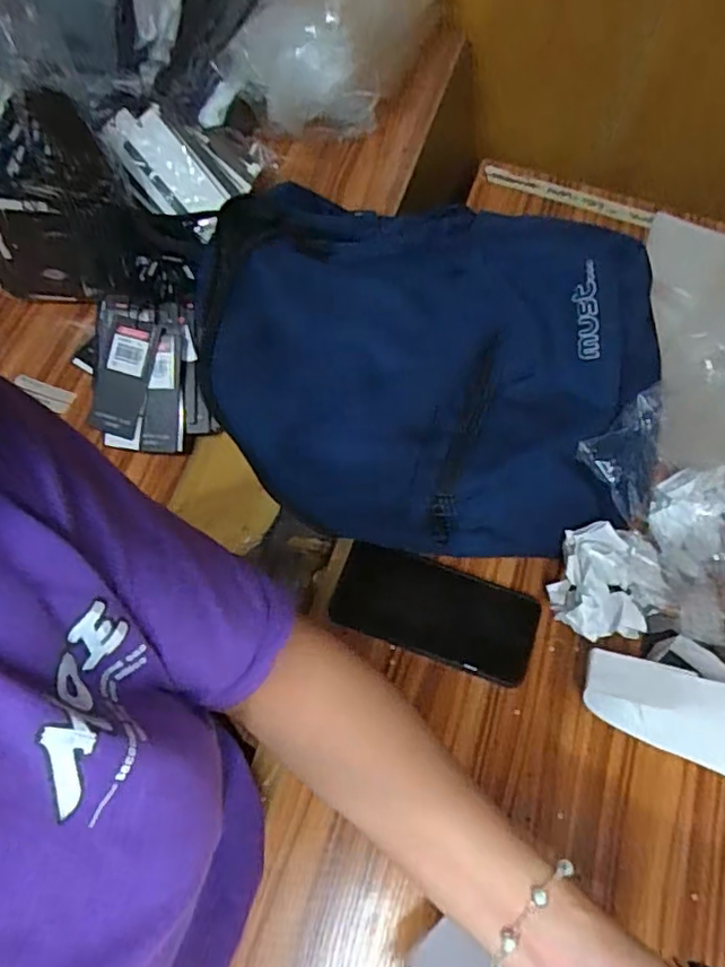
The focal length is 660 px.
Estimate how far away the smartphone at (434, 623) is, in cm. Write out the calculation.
Edge pixels: (339, 576), (533, 647)
Real size across the view ≈ 18.0 cm
Apparent size = √((533 − 339)² + (647 − 576)²) = 207 px
Depth = focal length × real size ÷ apparent size = 660 × 18.0 ÷ 207 = 57.4 cm
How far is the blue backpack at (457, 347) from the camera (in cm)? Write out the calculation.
Edge pixels: (199, 370), (658, 370)
Real size across the view ≈ 42.9 cm
Apparent size = 658 − 199 = 459 px
Depth = focal length × real size ÷ apparent size = 660 × 42.9 ÷ 459 = 61.7 cm
